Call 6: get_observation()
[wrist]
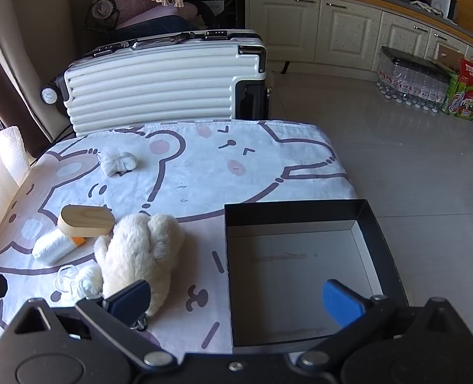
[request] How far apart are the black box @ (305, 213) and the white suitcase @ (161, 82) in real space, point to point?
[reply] 16.1 inches.
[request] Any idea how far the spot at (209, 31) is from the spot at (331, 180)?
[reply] 17.6 inches.
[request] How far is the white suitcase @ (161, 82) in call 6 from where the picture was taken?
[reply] 20.9 inches.
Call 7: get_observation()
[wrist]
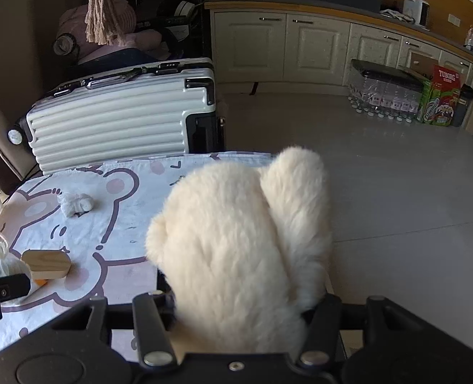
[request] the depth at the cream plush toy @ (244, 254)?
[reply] 3.5 inches.
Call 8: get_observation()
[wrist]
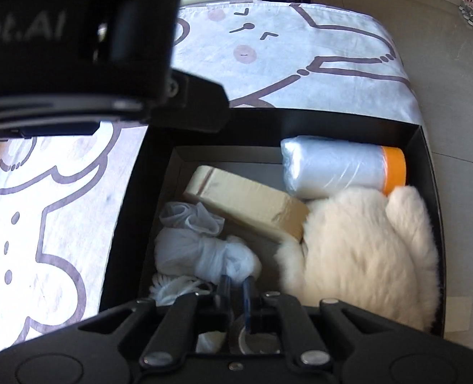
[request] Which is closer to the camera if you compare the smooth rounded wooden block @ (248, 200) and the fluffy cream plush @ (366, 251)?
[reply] The fluffy cream plush.
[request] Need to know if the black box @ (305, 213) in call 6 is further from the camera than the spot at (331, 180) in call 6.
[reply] No.
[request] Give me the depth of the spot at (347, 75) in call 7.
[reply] 51.4 inches.
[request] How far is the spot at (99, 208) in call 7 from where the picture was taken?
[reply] 19.3 inches.
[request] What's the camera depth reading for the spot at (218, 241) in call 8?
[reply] 6.1 inches.
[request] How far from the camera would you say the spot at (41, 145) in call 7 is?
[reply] 20.9 inches.
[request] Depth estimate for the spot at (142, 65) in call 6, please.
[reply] 19.6 inches.
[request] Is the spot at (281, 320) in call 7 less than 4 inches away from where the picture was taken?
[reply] Yes.
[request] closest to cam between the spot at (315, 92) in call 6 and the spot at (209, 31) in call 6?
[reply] The spot at (209, 31) in call 6.
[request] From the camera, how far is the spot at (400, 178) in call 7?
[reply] 33.1 inches.
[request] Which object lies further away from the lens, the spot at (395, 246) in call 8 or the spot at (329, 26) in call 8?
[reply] The spot at (329, 26) in call 8.
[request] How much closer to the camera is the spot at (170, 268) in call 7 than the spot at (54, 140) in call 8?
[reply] 8.7 inches.
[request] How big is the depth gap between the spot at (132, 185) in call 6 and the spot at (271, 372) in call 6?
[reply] 16.4 inches.
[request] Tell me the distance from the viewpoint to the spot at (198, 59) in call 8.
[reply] 12.7 inches.
